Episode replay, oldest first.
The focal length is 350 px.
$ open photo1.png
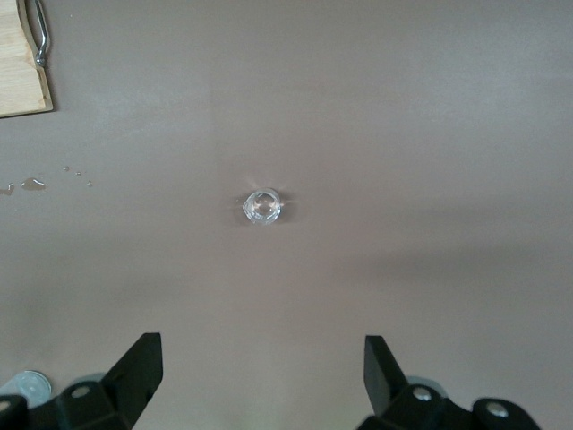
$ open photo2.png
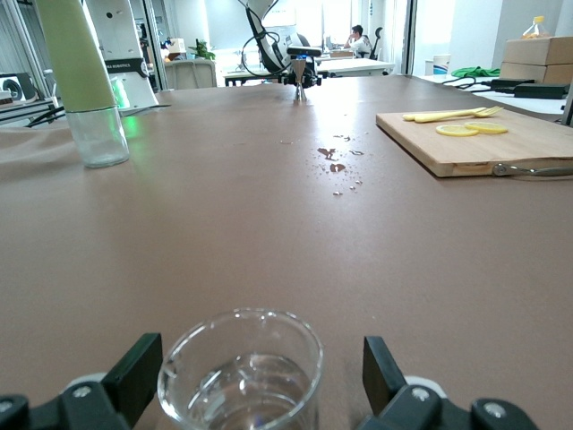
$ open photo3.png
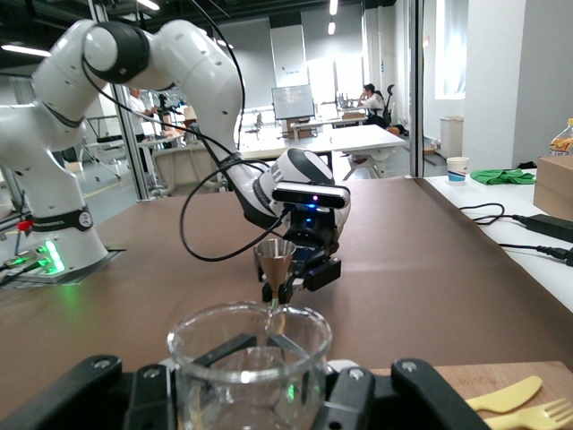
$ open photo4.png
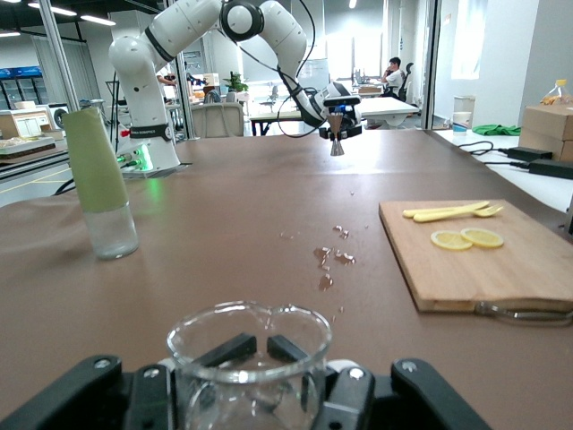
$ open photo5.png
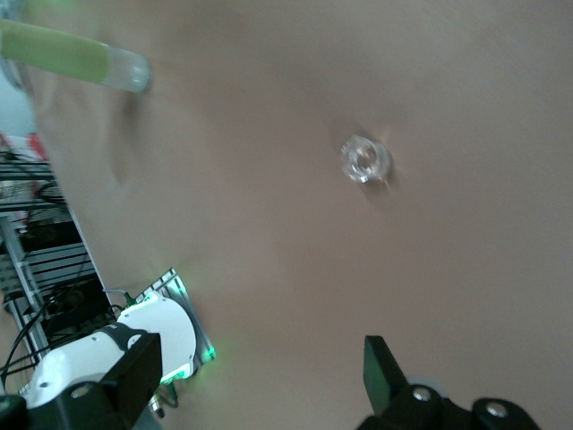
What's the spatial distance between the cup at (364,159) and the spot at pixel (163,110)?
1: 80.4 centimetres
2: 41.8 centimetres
2
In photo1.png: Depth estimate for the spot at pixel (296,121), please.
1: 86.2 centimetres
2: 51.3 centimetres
2
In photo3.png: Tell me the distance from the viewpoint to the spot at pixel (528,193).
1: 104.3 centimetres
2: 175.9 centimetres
1
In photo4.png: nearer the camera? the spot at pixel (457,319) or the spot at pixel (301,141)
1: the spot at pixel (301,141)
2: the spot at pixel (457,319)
2
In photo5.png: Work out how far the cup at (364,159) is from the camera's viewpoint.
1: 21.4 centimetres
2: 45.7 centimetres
2
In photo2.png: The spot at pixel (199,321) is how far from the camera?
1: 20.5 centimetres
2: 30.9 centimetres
1
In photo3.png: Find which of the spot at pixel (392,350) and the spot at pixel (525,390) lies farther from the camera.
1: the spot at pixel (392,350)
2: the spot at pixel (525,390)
1
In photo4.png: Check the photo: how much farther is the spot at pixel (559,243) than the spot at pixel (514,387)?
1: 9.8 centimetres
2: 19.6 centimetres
2
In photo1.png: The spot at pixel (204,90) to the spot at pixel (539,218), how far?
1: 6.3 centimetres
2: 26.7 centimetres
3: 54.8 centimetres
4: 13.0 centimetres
3
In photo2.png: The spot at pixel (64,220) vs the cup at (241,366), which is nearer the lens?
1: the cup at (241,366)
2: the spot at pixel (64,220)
1
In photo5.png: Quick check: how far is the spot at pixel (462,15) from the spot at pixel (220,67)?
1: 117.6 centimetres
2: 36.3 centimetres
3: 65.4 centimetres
2
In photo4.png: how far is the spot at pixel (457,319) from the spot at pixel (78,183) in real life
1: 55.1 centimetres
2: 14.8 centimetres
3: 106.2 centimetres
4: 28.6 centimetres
1
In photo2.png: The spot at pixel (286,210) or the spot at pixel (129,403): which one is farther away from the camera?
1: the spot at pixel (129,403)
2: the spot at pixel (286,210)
2
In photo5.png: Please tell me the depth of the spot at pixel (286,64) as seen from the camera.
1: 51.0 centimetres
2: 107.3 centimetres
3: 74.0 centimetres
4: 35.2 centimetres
1
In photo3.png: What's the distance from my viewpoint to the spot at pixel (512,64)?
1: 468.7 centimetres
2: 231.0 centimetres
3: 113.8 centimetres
2
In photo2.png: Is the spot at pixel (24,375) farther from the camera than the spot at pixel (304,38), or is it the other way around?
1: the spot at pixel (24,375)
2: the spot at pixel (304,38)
2
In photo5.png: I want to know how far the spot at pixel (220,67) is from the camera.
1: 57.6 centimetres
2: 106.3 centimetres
1
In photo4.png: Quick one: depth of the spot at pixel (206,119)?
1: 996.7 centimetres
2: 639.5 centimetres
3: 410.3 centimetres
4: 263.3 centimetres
4
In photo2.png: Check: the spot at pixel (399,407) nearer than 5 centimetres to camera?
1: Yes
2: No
2
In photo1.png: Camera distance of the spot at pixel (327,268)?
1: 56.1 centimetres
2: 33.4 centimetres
1
